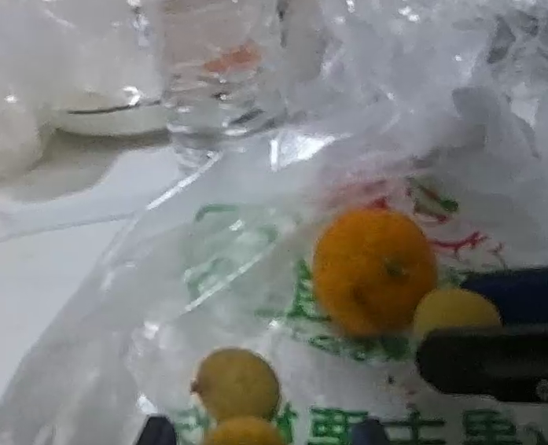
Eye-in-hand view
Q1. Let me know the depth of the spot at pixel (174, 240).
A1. 168 millimetres.

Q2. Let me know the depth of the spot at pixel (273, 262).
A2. 178 millimetres.

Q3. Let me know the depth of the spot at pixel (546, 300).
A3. 124 millimetres.

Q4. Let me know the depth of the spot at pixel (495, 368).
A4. 99 millimetres.

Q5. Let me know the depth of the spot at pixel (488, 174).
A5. 181 millimetres.

